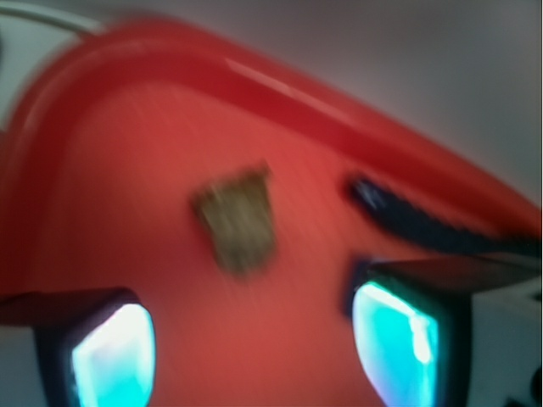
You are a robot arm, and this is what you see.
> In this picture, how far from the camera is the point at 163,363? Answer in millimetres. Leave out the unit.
102
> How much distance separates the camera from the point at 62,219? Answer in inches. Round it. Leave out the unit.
4
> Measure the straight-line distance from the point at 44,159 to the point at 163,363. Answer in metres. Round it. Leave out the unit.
0.08
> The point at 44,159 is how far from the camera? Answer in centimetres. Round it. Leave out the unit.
9
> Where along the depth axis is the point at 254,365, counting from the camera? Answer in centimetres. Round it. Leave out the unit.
11
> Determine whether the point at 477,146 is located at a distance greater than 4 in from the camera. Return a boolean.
True
